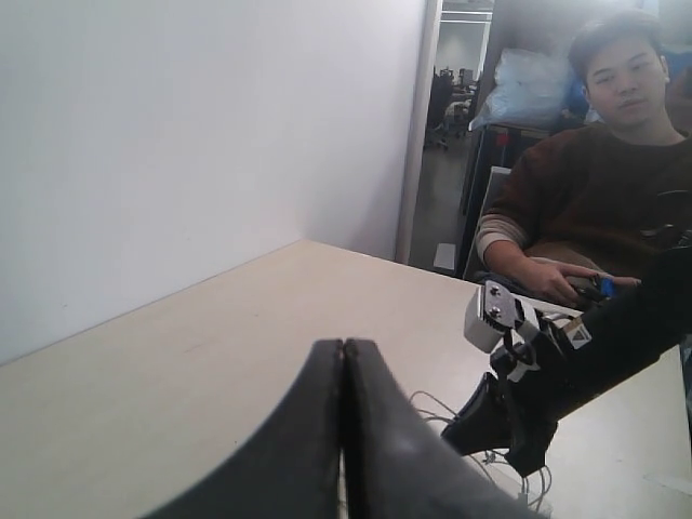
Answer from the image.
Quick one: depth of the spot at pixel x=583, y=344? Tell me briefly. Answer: Close to 0.384 m.
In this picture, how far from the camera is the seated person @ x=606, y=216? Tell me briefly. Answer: Maybe 1.117 m.
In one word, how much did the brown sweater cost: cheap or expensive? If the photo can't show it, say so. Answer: Unknown
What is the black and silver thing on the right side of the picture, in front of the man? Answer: It looks like a robot arm with a dark gripper at its end.
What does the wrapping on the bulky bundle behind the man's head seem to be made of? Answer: It seems to be made of translucent plastic.
